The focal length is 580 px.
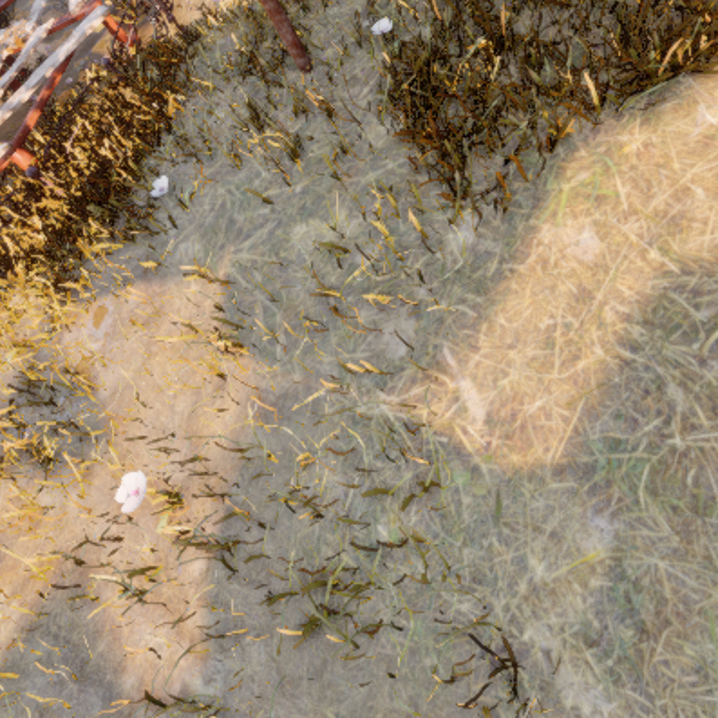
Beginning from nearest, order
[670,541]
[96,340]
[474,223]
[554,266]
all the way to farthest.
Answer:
[670,541] → [554,266] → [474,223] → [96,340]

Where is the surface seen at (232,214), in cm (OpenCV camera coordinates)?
(-127, -148, 578)

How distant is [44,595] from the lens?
499 cm

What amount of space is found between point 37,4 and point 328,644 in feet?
37.9

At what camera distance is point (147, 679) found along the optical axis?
457 centimetres

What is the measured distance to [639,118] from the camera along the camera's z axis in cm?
420

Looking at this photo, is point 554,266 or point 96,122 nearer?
point 554,266

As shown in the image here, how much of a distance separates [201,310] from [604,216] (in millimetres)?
3661

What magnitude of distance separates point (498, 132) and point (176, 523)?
159 inches

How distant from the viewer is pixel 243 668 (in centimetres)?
410

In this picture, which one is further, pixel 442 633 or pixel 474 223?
pixel 474 223

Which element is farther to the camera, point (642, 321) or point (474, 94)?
point (474, 94)

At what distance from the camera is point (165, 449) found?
5.11 metres

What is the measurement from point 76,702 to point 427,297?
413 cm

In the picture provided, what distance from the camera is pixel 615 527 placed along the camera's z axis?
133 inches

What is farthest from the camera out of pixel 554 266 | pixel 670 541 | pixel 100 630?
pixel 100 630

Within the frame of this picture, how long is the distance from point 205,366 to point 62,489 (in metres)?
1.81

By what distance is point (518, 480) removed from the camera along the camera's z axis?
371 centimetres

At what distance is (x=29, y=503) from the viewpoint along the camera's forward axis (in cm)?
567

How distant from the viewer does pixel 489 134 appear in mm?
4251

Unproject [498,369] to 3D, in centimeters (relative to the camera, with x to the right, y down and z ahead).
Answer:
(97, 6, 401)

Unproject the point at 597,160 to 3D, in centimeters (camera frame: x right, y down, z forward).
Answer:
(179, -150, 421)

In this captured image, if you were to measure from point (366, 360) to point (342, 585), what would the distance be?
5.25 feet
